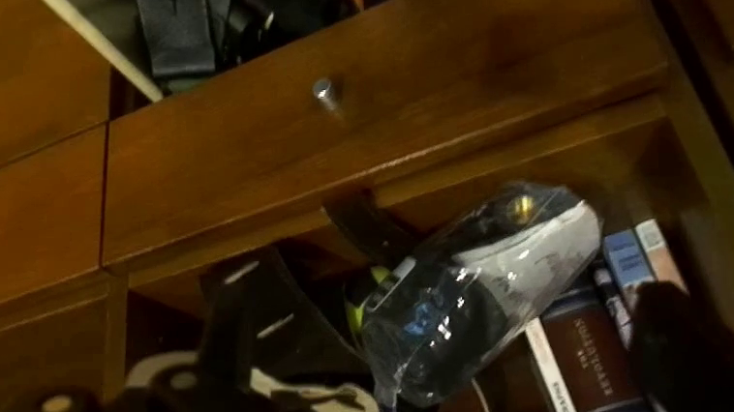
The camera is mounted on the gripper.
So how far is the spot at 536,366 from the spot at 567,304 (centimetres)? ~4.8 centimetres.
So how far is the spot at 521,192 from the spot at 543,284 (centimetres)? ~5.6 centimetres.
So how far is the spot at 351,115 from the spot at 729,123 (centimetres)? ~19.5 centimetres.
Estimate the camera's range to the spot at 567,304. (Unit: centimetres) ~49.7 centimetres.
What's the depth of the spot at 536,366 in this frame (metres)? ~0.502 metres.
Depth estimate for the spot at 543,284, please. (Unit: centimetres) ~41.1 centimetres.
